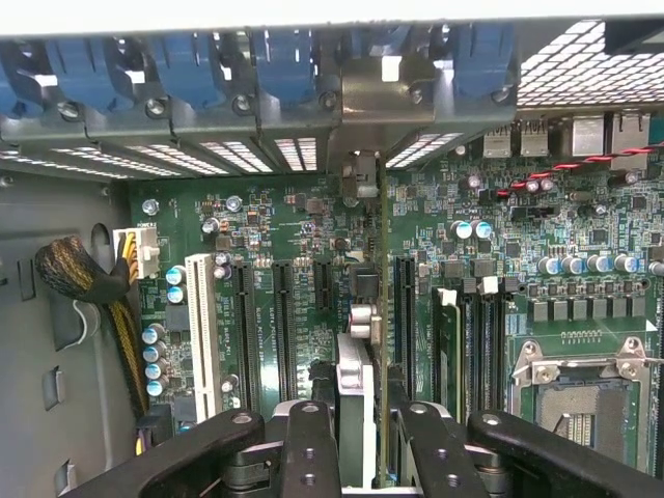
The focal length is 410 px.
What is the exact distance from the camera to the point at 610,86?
14.3cm

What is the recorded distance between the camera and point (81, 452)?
167 millimetres

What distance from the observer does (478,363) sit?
213 mm

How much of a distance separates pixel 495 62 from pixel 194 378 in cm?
18.4

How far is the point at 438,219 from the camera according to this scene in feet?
0.684

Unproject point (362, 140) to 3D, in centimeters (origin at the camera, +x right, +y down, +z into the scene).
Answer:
(0.9, -3.2, 11.6)

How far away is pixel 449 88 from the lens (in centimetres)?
9.6

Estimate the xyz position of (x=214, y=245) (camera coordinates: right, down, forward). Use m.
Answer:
(-0.059, -0.004, 0.207)

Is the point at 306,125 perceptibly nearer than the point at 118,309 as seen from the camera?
Yes

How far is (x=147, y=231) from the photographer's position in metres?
0.192

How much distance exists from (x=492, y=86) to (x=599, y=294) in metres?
0.173

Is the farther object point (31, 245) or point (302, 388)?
point (302, 388)

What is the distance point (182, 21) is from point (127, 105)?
44mm

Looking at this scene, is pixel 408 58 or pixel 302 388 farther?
pixel 302 388

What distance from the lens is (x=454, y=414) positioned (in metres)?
0.211

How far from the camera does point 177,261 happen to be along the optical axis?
0.678 ft

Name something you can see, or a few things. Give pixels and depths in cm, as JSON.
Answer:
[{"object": "processor socket", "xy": [581, 399], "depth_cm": 21.7}, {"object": "gpu", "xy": [358, 390], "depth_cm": 12.8}, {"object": "green motherboard", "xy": [289, 224], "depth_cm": 20.7}]

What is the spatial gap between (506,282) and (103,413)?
0.197 m
